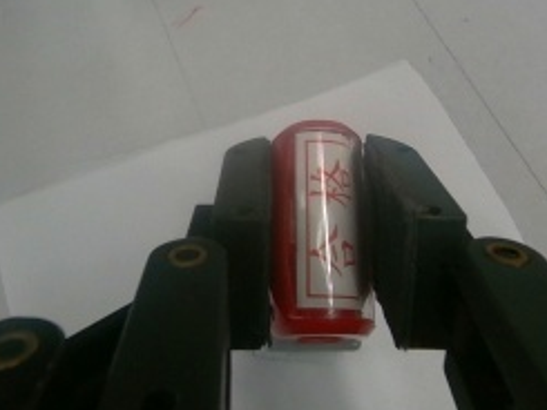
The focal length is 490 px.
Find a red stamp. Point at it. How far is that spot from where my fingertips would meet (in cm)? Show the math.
Where the fingertips would meet: pixel (312, 179), depth ≈ 11.2 cm
Red stamp: pixel (315, 228), depth ≈ 8.6 cm
Ahead = object depth - fingertip depth = 8.6 - 11.2 = -2.6 cm
Right of the fingertips ≈ -0.1 cm
Down from the fingertips ≈ 0.7 cm
Total distance = √(ahead² + right² + down²) = √((-2.6)² + (-0.1)² + 0.7²) = 2.7 cm
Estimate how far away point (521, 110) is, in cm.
16.4
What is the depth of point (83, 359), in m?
0.06
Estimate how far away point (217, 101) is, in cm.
16.9
